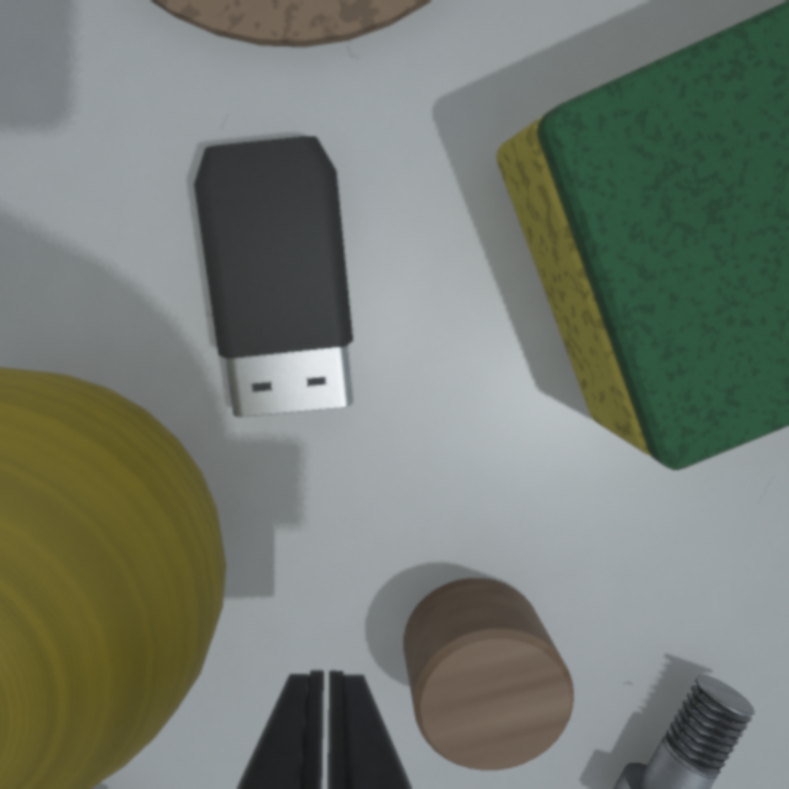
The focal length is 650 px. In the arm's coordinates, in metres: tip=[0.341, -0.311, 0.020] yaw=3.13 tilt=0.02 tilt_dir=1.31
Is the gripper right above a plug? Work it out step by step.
Plug: at (276, 273)
Where the gripper would land: (329, 586)
Gap right in the image ≈ -0.011 m
Gap up in the image ≈ 0.067 m
Image right, in the arm's axes = (cos(yaw), sin(yaw)) = (cos(3.13), sin(3.13)) = (-1.000, 0.012)
Image up, in the arm's axes = (-sin(yaw), cos(yaw)) = (-0.012, -1.000)
Move = gap right * image right + gap up * image up = -0.011 * (-1.000, 0.012) + 0.067 * (-0.012, -1.000) = (0.010, -0.067) m
New position = tip + move = (0.341, -0.311) + (0.010, -0.067) = (0.351, -0.378) m
Length of the move = sqrt(0.010^2 + (-0.067)^2) = 0.068 m
Lined up (within 0.02 m)? 0.068 >= 0.02, so no
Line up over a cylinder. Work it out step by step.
Cylinder: at (485, 675)
Where the gripper would land: (329, 586)
Gap right in the image ≈ 0.030 m
Gap up in the image ≈ -0.005 m
Image right, in the arm's axes = (cos(yaw), sin(yaw)) = (cos(3.13), sin(3.13)) = (-1.000, 0.012)
Image up, in the arm's axes = (-sin(yaw), cos(yaw)) = (-0.012, -1.000)
Move = gap right * image right + gap up * image up = 0.030 * (-1.000, 0.012) + (-0.005) * (-0.012, -1.000) = (-0.030, 0.005) m
New position = tip + move = (0.341, -0.311) + (-0.030, 0.005) = (0.311, -0.306) m
Length of the move = sqrt((-0.030)^2 + 0.005^2) = 0.030 m
Already lined up (within 0.02 m)? 0.030 >= 0.02, so no
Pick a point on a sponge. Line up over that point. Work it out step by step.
Sponge: at (713, 231)
Where the gripper would land: (329, 586)
Gap right in the image ≈ 0.055 m
Gap up in the image ≈ 0.075 m
Image right, in the arm's axes = (cos(yaw), sin(yaw)) = (cos(3.13), sin(3.13)) = (-1.000, 0.012)
Image up, in the arm's axes = (-sin(yaw), cos(yaw)) = (-0.012, -1.000)
Move = gap right * image right + gap up * image up = 0.055 * (-1.000, 0.012) + 0.075 * (-0.012, -1.000) = (-0.056, -0.074) m
New position = tip + move = (0.341, -0.311) + (-0.056, -0.074) = (0.285, -0.385) m
Length of the move = sqrt((-0.056)^2 + (-0.074)^2) = 0.093 m
Already lined up (within 0.02 m)? 0.093 >= 0.02, so no
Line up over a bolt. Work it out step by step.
Bolt: at (694, 740)
Where the gripper would land: (329, 586)
Gap right in the image ≈ 0.077 m
Gap up in the image ≈ -0.026 m
Image right, in the arm's axes = (cos(yaw), sin(yaw)) = (cos(3.13), sin(3.13)) = (-1.000, 0.012)
Image up, in the arm's axes = (-sin(yaw), cos(yaw)) = (-0.012, -1.000)
Move = gap right * image right + gap up * image up = 0.077 * (-1.000, 0.012) + (-0.026) * (-0.012, -1.000) = (-0.077, 0.027) m
New position = tip + move = (0.341, -0.311) + (-0.077, 0.027) = (0.264, -0.284) m
Length of the move = sqrt((-0.077)^2 + 0.027^2) = 0.082 m
Already lined up (within 0.02 m)? 0.082 >= 0.02, so no
